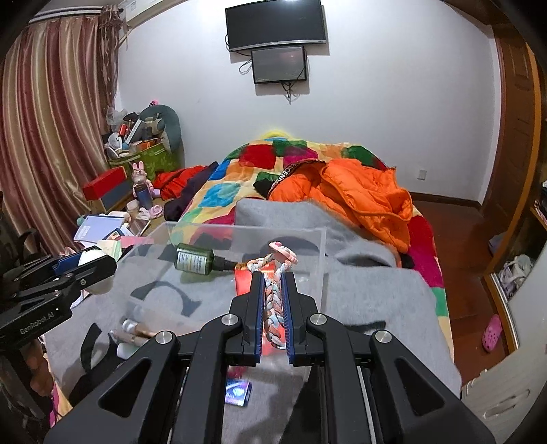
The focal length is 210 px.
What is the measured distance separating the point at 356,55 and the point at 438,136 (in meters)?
0.962

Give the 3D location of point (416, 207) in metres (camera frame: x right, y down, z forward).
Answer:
(1.328, -0.175, 1.558)

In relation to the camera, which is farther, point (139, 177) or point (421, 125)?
point (421, 125)

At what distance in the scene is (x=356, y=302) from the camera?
23.6 cm

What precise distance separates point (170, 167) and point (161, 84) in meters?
0.840

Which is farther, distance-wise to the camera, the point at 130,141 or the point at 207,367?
the point at 130,141

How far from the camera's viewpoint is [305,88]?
53.01 inches

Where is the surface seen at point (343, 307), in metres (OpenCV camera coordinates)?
(0.090, 0.099, 0.233)

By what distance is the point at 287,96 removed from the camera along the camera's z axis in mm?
1413

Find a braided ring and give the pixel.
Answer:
(274, 301)

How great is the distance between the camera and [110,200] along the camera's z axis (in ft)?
3.236

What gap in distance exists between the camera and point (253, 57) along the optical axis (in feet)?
3.919

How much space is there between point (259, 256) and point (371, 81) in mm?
1644

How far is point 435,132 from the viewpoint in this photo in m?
1.241

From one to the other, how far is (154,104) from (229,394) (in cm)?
221.4

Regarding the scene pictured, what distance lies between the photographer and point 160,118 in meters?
1.540

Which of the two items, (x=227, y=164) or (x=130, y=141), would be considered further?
(x=130, y=141)

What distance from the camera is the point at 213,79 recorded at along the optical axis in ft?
4.589
